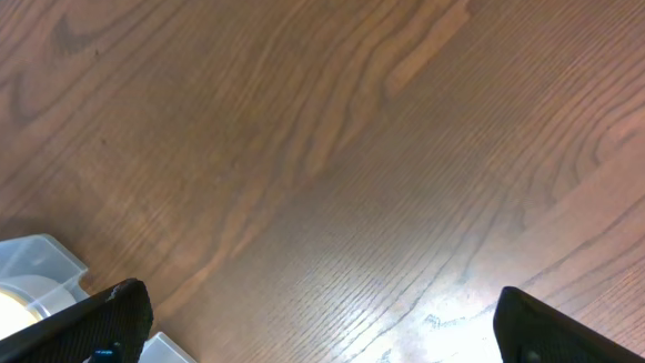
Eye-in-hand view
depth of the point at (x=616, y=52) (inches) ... 12.4
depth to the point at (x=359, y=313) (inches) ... 14.3
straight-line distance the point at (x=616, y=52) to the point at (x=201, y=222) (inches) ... 16.3
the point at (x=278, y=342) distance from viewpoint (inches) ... 14.8
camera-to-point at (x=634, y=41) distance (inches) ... 12.4
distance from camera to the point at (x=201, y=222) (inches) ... 14.3
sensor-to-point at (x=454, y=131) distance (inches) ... 13.2
